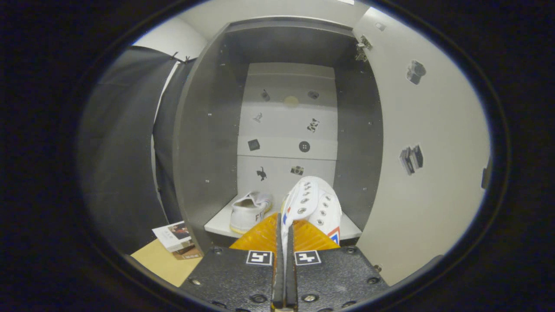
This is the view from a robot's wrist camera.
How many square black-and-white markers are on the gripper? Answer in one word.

Two

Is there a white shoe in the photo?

Yes, there is a white shoe in view.

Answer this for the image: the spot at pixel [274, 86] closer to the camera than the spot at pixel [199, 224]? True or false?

false

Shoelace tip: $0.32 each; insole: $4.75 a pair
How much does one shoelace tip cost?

One shoelace tip costs $0.32.

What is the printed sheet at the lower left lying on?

The printed sheet is lying on a flat tan item.

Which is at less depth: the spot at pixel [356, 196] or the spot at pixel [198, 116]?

the spot at pixel [198, 116]

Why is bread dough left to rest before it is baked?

Resting gives the yeast time to make gas, so the dough rises.

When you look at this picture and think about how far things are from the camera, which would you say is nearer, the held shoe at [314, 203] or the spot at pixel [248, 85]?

the held shoe at [314, 203]

